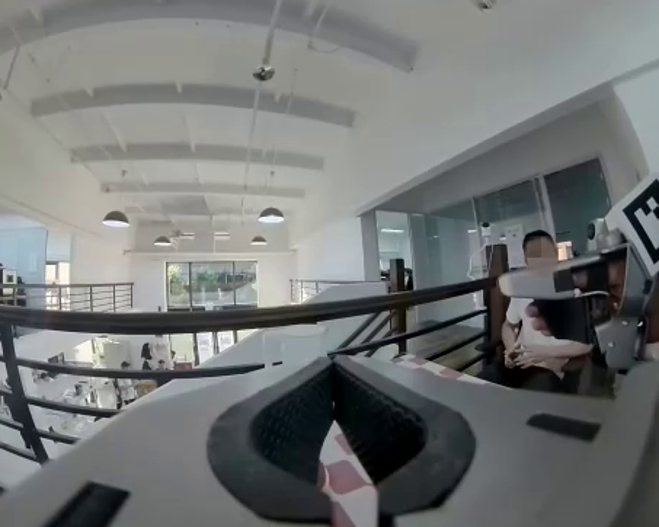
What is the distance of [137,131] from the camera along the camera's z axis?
271.8 cm

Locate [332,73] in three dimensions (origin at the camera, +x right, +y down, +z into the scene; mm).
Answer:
(54, -2582, 2352)

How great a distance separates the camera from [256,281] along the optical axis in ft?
21.49

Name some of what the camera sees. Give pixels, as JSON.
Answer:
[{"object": "cloth", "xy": [348, 500]}]

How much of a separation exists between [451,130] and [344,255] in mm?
3098

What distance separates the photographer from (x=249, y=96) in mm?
2643

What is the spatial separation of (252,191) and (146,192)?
279.6 cm

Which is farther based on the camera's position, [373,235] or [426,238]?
[426,238]

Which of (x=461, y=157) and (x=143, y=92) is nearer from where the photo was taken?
(x=461, y=157)

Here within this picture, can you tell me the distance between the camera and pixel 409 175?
2.32 metres

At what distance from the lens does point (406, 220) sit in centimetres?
462.1

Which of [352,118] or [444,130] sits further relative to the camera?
[352,118]

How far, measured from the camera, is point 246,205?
6.02m

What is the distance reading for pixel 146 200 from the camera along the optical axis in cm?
479.4

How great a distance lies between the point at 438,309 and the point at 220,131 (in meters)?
5.67

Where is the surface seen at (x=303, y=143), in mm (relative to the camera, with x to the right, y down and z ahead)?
(-514, -2373, 3917)

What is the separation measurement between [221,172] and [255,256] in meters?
2.83

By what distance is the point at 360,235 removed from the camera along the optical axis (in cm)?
387.8
